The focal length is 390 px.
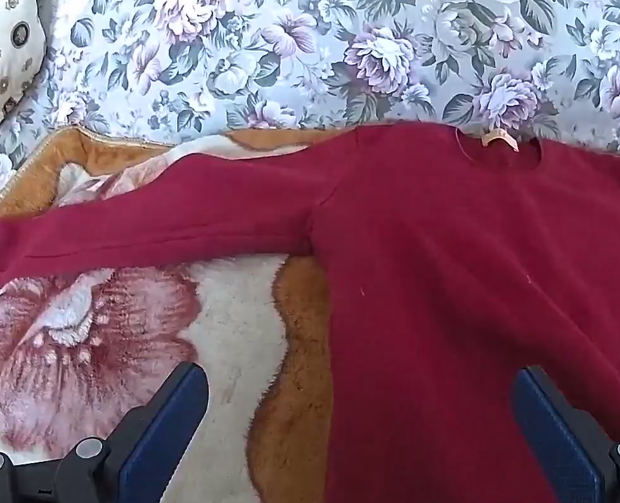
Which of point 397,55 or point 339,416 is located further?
point 397,55

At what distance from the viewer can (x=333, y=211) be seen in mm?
299

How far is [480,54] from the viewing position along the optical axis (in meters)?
0.368

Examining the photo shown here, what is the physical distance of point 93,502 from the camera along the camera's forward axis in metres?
0.054

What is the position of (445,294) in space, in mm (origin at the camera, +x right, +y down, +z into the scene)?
(86, 27, 238)

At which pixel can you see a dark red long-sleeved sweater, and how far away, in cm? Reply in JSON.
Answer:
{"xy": [491, 284], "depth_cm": 23.8}

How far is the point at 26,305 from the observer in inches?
11.71

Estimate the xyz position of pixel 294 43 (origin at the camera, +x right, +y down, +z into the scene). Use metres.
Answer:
(-0.024, -0.240, 0.407)

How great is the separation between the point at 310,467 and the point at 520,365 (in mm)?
133

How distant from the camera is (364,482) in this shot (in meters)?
0.168

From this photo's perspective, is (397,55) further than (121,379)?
Yes

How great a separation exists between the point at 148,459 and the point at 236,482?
5.51 inches

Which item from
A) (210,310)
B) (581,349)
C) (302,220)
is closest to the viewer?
(581,349)

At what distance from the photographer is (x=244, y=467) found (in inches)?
7.64

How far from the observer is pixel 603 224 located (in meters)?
0.270

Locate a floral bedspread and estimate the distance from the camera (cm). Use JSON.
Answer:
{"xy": [364, 11], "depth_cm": 37.8}

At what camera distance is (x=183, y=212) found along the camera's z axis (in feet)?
1.091

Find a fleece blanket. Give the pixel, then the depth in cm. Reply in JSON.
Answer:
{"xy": [67, 359], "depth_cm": 24.9}

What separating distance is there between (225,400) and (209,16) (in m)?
0.433

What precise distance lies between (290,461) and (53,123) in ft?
1.853
